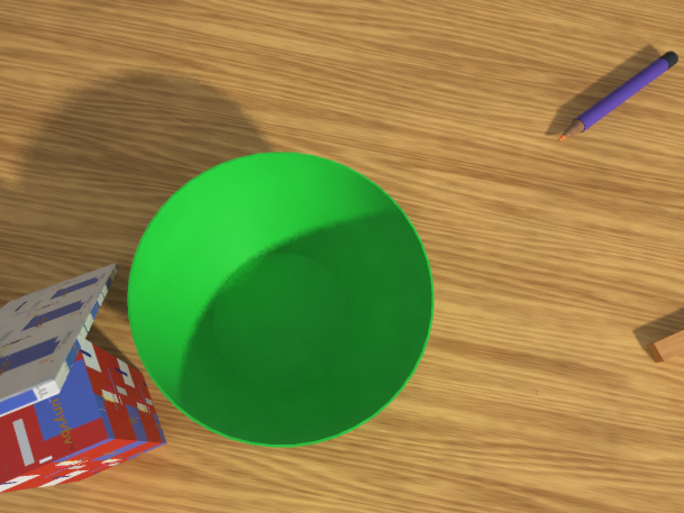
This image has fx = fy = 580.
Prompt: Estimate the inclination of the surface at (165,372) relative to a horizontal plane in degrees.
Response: 70 degrees.

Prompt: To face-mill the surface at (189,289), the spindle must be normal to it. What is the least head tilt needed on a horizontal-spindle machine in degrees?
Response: 31 degrees.

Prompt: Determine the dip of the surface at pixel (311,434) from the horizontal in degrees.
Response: 73 degrees.

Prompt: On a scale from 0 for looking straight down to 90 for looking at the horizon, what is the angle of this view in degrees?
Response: 20 degrees.

